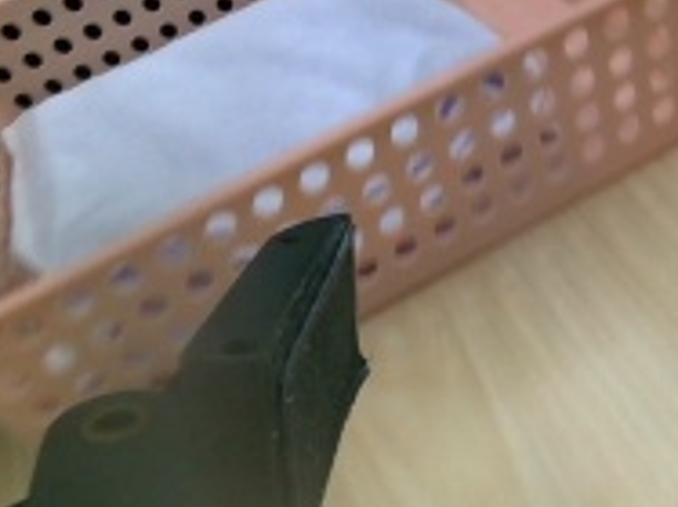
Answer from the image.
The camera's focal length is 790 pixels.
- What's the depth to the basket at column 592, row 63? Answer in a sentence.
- The basket at column 592, row 63 sits about 24.2 cm away.
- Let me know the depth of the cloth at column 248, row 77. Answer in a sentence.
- The cloth at column 248, row 77 sits about 35.5 cm away.
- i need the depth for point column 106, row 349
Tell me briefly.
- 25.2 cm or so.
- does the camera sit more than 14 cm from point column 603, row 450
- Yes
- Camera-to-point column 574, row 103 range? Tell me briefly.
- Maybe 24.9 cm.
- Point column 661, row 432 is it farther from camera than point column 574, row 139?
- No
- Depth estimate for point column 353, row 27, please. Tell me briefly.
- Close to 35.4 cm.
